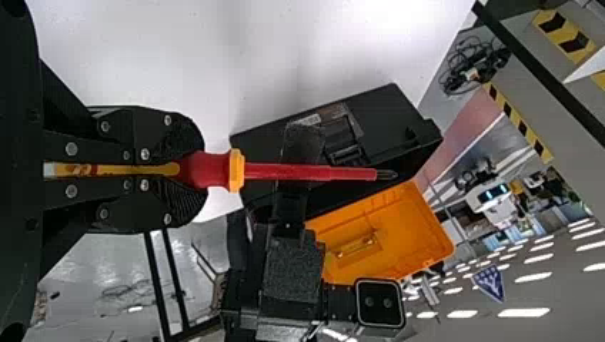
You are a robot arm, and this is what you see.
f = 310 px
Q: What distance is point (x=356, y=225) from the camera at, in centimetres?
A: 66.5
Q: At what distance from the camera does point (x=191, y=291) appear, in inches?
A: 194.8
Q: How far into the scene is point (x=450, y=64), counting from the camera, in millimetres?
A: 2086
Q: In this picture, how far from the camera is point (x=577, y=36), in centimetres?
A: 185.8
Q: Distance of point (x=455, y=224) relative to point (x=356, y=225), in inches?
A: 282.0
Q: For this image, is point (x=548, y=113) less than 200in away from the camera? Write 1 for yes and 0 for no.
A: 1
